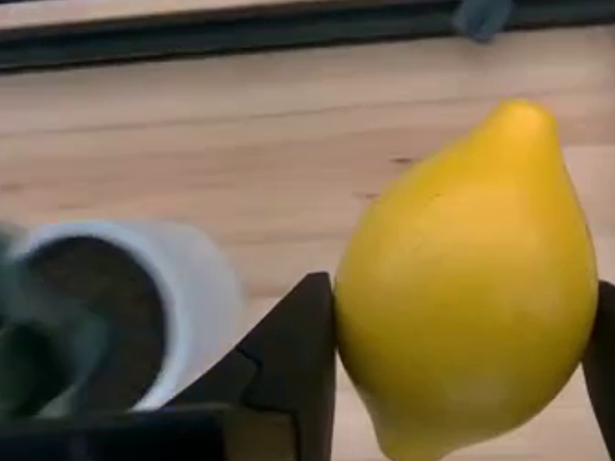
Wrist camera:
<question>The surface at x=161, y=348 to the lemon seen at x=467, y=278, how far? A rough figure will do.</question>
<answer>21 centimeters.</answer>
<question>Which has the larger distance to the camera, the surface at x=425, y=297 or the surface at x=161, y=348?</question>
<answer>The surface at x=161, y=348.</answer>
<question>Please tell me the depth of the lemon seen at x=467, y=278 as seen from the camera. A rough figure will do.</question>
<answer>8 centimeters.</answer>
